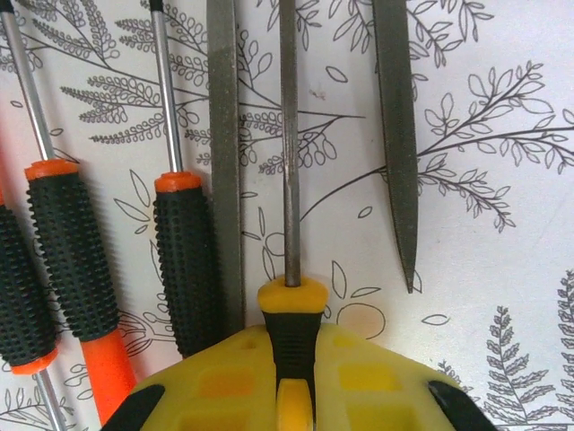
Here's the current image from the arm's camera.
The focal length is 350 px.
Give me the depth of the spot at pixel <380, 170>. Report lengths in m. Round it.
Approximately 0.09 m.

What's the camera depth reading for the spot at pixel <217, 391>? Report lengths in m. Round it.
0.07 m from the camera.

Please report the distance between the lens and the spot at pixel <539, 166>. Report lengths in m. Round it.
I'd estimate 0.08 m.

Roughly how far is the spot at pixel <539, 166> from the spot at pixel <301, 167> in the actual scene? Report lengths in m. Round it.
About 0.06 m, straight-line.

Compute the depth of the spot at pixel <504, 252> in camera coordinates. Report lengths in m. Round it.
0.09 m or so.

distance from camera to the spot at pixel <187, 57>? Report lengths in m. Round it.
Maybe 0.08 m.

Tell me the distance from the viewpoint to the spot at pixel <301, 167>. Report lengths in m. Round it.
Maybe 0.09 m.

